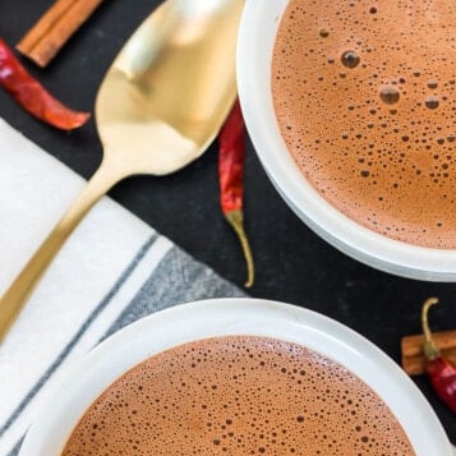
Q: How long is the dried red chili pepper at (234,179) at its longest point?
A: 49 millimetres
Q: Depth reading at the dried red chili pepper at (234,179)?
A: 464 millimetres
